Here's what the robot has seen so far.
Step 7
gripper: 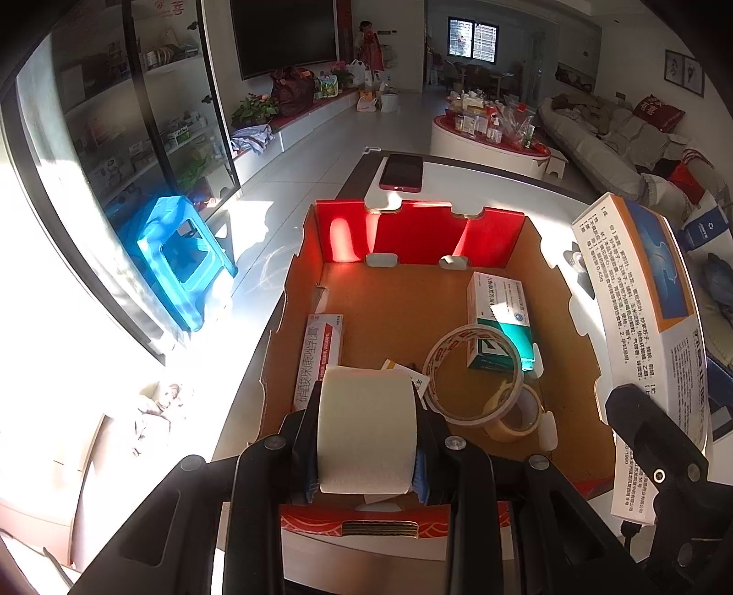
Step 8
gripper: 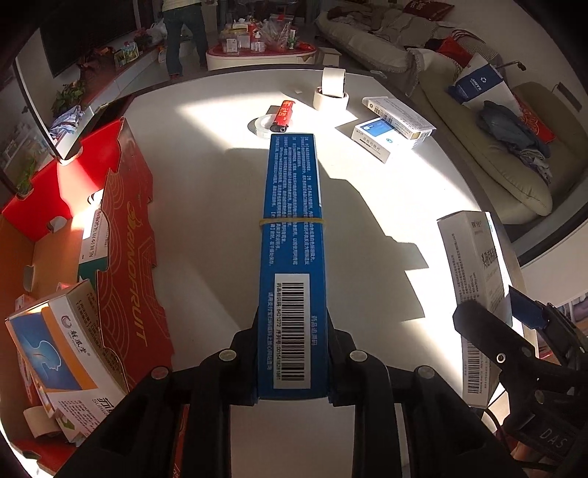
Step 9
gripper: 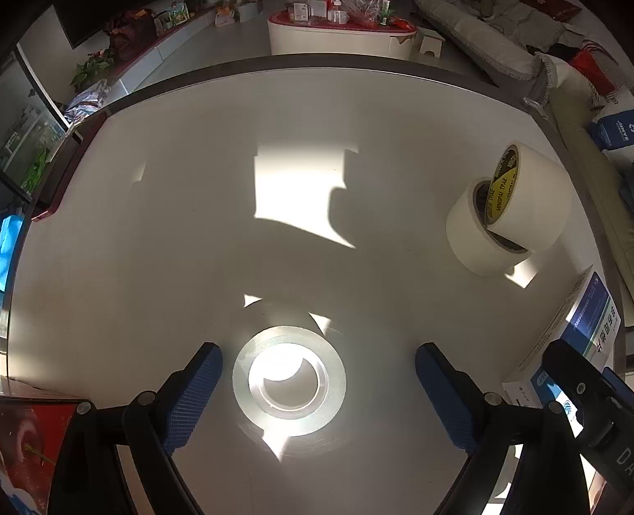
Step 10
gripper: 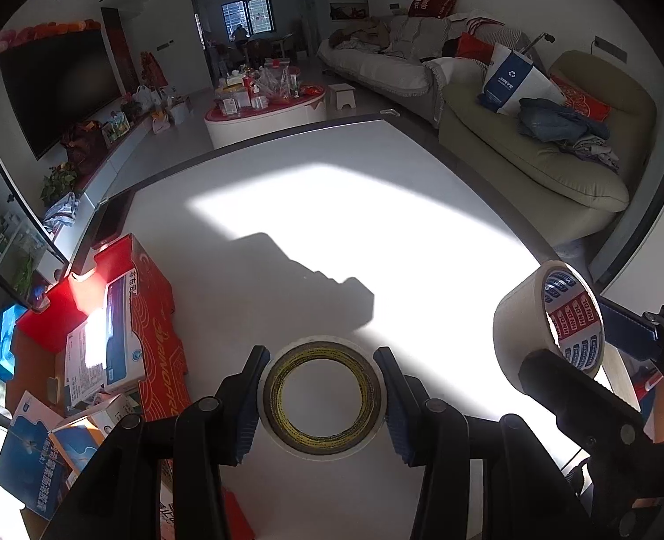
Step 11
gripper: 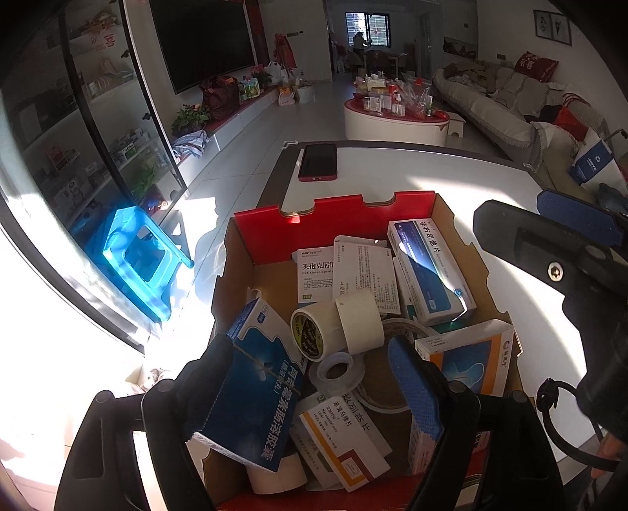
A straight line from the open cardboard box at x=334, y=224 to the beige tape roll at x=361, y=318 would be five inches long.
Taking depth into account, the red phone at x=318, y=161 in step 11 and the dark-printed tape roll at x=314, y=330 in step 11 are twelve inches apart.
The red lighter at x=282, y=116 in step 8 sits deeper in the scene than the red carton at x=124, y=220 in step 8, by five inches.
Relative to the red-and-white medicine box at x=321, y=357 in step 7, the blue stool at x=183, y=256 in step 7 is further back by thirty-three inches.
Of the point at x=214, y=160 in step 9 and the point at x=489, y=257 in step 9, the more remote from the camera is the point at x=214, y=160 in step 9.
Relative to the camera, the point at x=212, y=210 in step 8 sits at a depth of eight inches.
